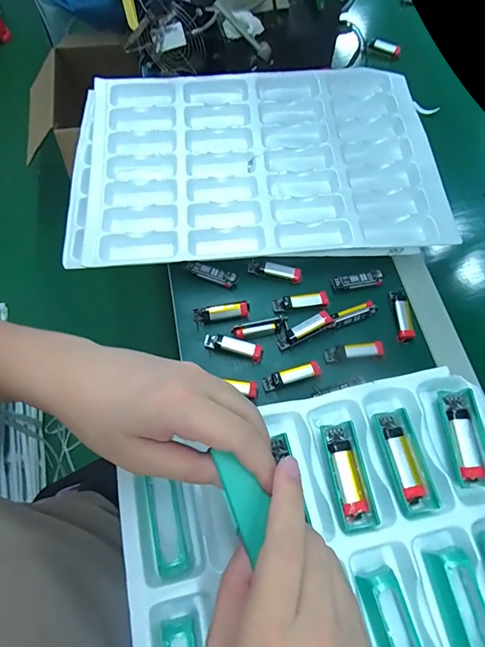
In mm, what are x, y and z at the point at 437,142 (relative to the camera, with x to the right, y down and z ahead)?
(311, -289, 620)

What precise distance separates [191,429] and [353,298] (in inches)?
13.56

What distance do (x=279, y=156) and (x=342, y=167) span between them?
0.295 ft

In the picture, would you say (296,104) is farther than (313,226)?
Yes

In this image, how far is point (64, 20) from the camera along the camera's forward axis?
1.381 meters

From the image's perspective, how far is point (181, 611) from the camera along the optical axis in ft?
0.941

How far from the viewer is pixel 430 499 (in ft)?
1.010

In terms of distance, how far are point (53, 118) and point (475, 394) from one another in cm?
136.0

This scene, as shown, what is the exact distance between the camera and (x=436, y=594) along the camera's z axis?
11.73 inches

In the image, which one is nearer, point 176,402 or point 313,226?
point 176,402

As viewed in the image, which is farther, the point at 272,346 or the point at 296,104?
the point at 296,104

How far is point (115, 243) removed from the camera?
49.0cm

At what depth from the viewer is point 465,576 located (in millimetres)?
296

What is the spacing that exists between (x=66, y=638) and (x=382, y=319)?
430 mm

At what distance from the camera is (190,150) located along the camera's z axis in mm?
548

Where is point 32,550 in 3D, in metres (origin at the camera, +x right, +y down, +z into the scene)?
(-0.145, 0.157, 0.268)

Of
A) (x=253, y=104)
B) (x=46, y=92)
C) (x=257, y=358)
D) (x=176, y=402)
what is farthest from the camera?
(x=46, y=92)

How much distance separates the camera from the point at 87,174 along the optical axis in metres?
0.545

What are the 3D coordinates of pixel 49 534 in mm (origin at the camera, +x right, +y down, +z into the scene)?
(-163, 178, 328)

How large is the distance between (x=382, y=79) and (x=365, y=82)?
0.026 m

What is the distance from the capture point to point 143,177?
1.759 ft

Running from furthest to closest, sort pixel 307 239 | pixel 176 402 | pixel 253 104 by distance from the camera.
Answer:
pixel 253 104, pixel 307 239, pixel 176 402

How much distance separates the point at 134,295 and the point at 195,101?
1.702 meters
